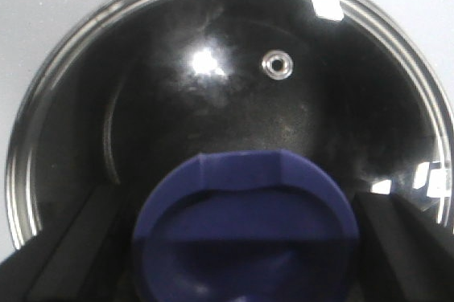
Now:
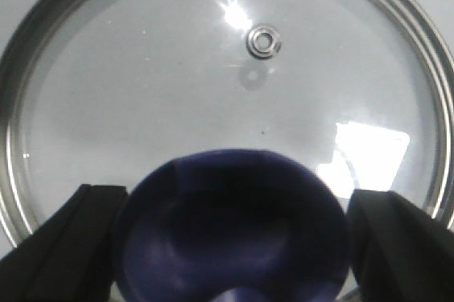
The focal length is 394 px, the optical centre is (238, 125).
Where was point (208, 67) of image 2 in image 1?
out of view
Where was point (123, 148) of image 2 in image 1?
out of view
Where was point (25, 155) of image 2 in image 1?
out of view
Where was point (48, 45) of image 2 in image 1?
out of view
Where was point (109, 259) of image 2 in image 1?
on the gripper
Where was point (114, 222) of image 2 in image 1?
on the gripper
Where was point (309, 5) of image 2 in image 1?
out of view
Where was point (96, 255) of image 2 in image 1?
on the gripper
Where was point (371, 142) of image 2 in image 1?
out of view
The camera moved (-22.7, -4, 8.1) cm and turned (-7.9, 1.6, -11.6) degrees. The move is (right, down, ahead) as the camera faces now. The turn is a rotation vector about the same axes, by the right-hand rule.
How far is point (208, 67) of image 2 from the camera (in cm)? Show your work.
Same point in image 1: out of view, so can't triangulate
Depth ≈ 14.4 cm
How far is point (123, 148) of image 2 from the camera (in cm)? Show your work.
Same point in image 1: out of view, so can't triangulate
Depth ≈ 15.3 cm
